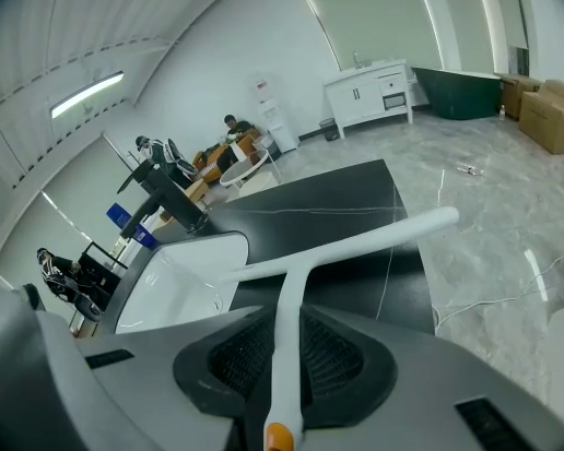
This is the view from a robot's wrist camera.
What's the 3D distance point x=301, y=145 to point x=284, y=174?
0.81 metres

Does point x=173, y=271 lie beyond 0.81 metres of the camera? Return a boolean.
false

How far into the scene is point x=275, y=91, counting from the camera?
2.13 metres

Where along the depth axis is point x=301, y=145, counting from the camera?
2.53 metres

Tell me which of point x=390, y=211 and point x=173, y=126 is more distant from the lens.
point x=173, y=126

